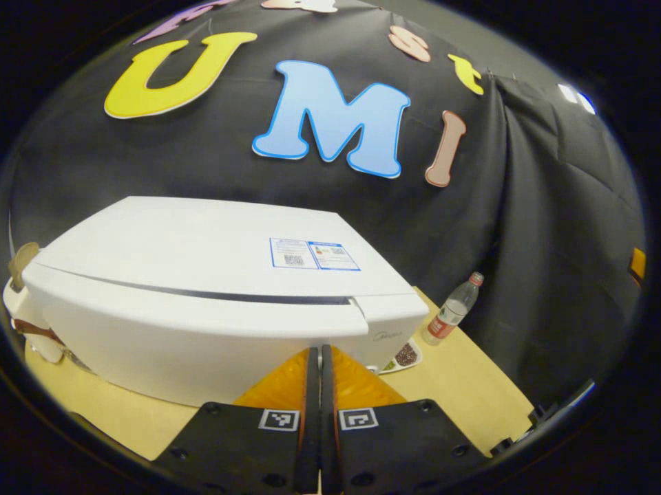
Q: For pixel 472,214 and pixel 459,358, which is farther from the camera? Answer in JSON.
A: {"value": "pixel 472,214"}
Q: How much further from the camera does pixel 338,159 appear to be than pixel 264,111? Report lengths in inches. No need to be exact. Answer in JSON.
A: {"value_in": 4}
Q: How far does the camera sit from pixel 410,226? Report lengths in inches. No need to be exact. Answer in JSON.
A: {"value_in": 27}
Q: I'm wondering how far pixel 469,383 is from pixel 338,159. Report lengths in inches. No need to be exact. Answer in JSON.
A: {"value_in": 28}
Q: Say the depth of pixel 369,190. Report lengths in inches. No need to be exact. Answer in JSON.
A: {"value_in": 23}
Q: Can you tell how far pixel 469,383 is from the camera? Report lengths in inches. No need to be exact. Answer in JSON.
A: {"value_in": 14}
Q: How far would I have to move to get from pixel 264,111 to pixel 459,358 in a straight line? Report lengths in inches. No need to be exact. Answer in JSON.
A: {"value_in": 34}
